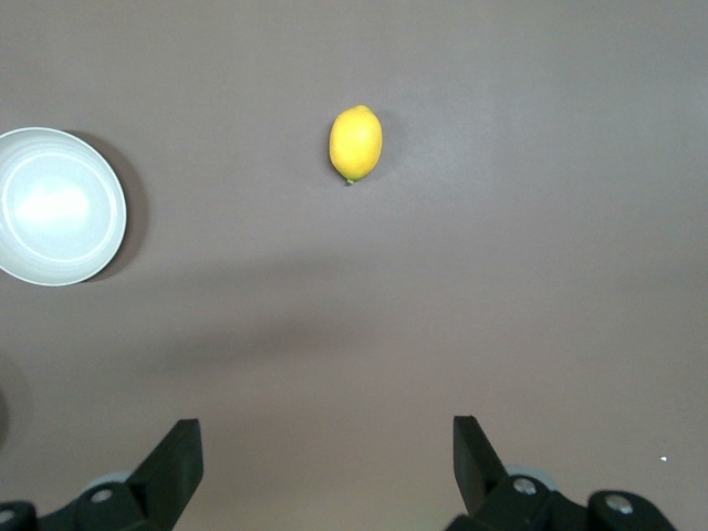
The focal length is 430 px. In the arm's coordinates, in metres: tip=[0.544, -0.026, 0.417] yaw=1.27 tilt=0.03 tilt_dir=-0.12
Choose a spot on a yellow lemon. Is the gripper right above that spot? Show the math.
Yellow lemon: at (354, 143)
Going straight down, the gripper lands at: (344, 267)
Gap right in the image ≈ 0.016 m
Gap up in the image ≈ 0.156 m
Image right, in the arm's axes = (cos(yaw), sin(yaw)) = (cos(1.27), sin(1.27)) = (0.296, 0.955)
Image up, in the arm's axes = (-sin(yaw), cos(yaw)) = (-0.955, 0.296)
Move = gap right × image right + gap up × image up = 0.016 × (0.296, 0.955) + 0.156 × (-0.955, 0.296) = (-0.144, 0.061) m
Goal = tip + move = (0.544, -0.026) + (-0.144, 0.061) = (0.400, 0.035) m
Distance to move = √((-0.144)² + 0.061²) = 0.156 m
Lined up (within 0.02 m)? 0.156 ≥ 0.02, so no
